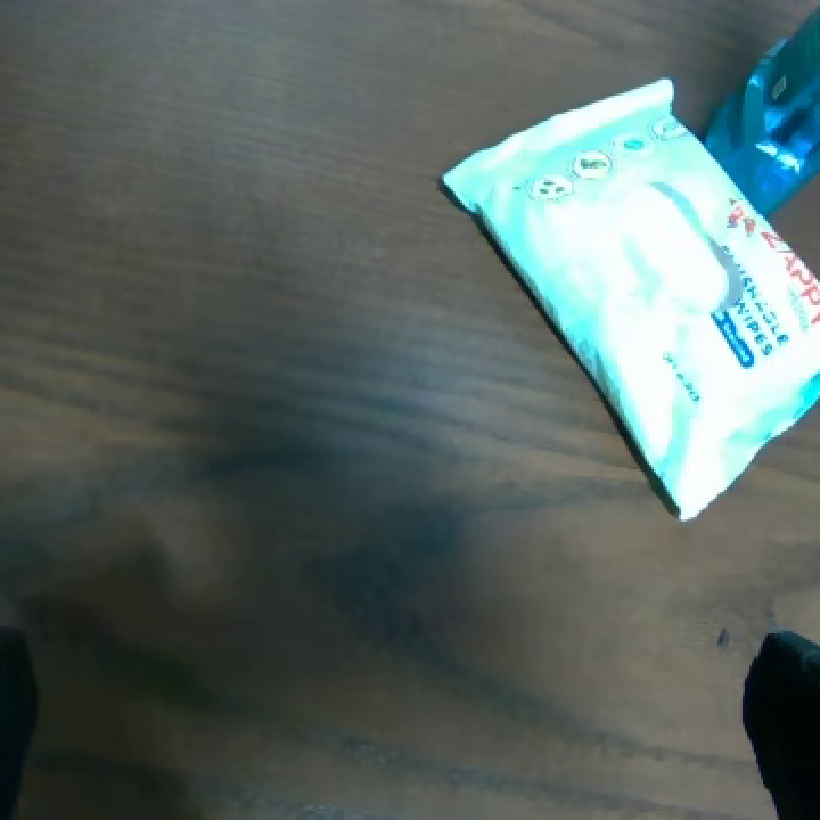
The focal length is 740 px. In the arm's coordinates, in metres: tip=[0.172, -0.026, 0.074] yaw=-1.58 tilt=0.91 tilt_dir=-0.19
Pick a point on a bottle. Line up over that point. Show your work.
Bottle: pixel (777, 133)
Where the gripper would land: (295, 706)
Error right in the picture: about 0.147 m
Error up in the picture: about 0.181 m
Picture right, in the arm's axes = (cos(yaw), sin(yaw)) = (cos(-1.58), sin(-1.58)) = (-0.009, -1.000)
Picture up, in the arm's axes = (-sin(yaw), cos(yaw)) = (1.000, -0.009)
Move = error right * picture right + error up * picture up = 0.147 * (-0.009, -1.000) + 0.181 * (1.000, -0.009) = (0.180, -0.149) m
Target = tip + move = (0.172, -0.026) + (0.180, -0.149) = (0.352, -0.175) m
Length of the move = sqrt(0.180^2 + (-0.149)^2) = 0.234 m
Lined up before the move (within 0.02 m)? 0.234 >= 0.02, so no
